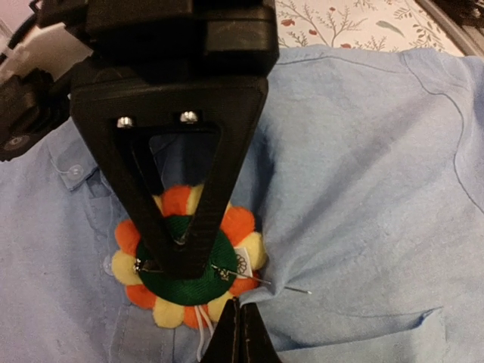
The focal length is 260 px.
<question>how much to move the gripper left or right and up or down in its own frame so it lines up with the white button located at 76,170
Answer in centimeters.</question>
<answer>10.4 cm to the left, then 3.0 cm up</answer>
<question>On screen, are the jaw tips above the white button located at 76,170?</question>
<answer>no</answer>
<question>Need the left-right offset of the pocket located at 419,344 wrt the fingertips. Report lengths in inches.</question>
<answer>3.0 in to the right</answer>
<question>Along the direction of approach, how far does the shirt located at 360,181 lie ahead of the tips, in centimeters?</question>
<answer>3.3 cm</answer>
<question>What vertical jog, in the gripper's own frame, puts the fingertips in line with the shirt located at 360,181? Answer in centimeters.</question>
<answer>4.0 cm up</answer>
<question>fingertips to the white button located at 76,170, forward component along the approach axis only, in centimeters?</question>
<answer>6.7 cm</answer>
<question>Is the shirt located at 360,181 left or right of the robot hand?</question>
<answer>right</answer>
